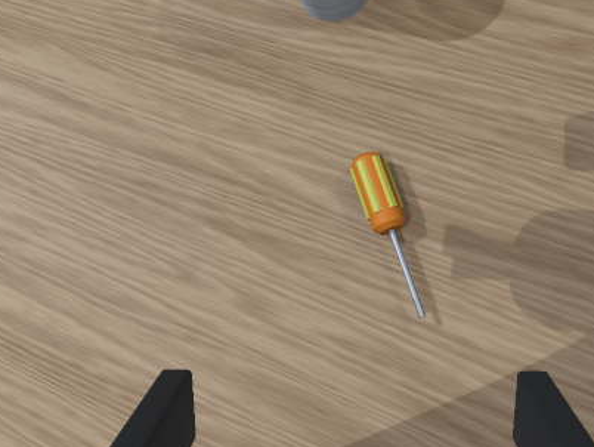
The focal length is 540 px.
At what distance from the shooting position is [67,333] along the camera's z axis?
1.128ft

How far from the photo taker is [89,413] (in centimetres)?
32.7

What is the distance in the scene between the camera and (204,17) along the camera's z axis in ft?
1.245

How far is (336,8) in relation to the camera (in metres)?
0.336

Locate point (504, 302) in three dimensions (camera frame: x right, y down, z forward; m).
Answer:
(0.113, 0.043, 0.281)

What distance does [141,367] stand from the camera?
12.83 inches

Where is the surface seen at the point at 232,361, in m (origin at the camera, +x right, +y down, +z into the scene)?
(-0.035, 0.078, 0.313)

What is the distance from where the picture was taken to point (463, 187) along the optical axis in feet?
0.993

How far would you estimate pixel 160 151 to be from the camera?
0.360 m

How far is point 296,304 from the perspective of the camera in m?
0.311

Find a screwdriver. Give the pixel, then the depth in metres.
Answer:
[383,206], 0.291 metres
